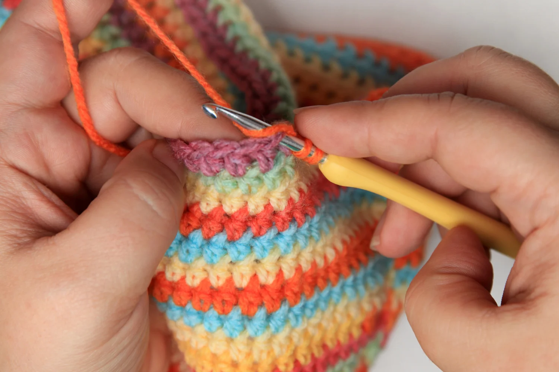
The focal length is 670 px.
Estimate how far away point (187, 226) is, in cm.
18.2
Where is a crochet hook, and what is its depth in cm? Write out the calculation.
Pixel: (392, 188)
Edges: (202, 106), (520, 244)
Apparent span = √((520 - 202)² + (244 - 106)²) = 347 px
Actual span ≈ 9.2 cm
Distance = focal length × actual span / apparent span = 670 × 9.2 / 347 = 17.8 cm
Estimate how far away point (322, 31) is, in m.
0.243
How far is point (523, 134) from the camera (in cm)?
15.6
